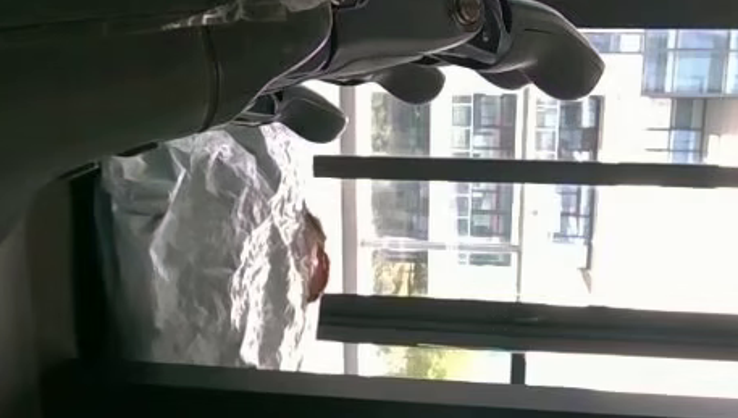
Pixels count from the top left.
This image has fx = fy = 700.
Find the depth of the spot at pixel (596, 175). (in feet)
about 5.2 feet
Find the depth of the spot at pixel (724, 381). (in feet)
about 4.9 feet
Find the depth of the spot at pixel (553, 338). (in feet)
about 5.3 feet
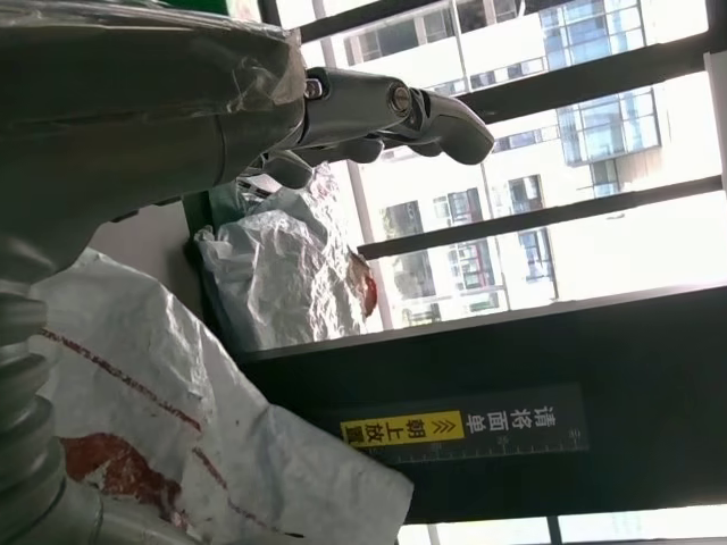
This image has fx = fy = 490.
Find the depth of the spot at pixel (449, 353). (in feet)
about 1.0 feet
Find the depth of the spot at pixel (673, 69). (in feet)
about 4.4 feet
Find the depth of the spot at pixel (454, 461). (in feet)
about 1.1 feet
